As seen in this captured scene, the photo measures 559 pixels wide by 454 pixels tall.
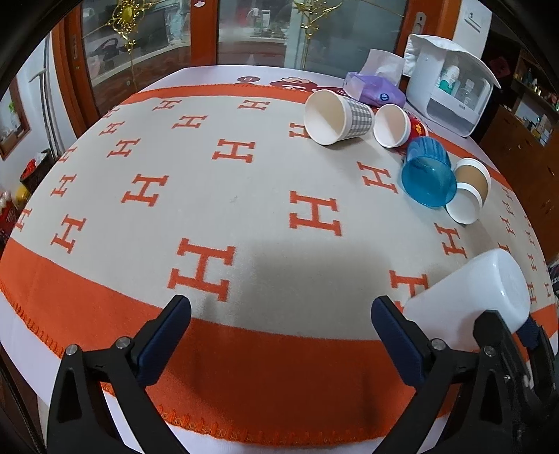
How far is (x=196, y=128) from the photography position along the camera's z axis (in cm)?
25.6

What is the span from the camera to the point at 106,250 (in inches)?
5.66

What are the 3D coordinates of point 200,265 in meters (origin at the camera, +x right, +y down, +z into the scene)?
(-0.057, 0.021, 0.149)

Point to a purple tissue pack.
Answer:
(374,92)

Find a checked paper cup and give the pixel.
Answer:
(349, 118)

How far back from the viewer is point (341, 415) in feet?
0.32

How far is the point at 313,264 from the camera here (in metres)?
0.16

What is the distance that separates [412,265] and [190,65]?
2.758ft

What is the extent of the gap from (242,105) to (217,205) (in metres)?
0.23

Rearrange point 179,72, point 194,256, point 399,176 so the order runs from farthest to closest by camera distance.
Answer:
point 179,72 → point 399,176 → point 194,256

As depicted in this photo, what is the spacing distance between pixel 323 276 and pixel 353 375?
0.08 m

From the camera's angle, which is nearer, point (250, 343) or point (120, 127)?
point (250, 343)

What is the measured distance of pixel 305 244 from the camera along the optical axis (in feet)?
0.55

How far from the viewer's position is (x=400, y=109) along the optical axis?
0.23 m

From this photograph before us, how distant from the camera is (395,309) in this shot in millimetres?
92

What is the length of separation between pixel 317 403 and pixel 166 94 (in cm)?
55.0

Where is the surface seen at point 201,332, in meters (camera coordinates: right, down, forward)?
(-0.050, 0.062, 0.123)

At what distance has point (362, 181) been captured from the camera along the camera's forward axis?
223 mm

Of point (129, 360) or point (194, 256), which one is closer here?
point (129, 360)

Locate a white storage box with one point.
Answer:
[450, 83]
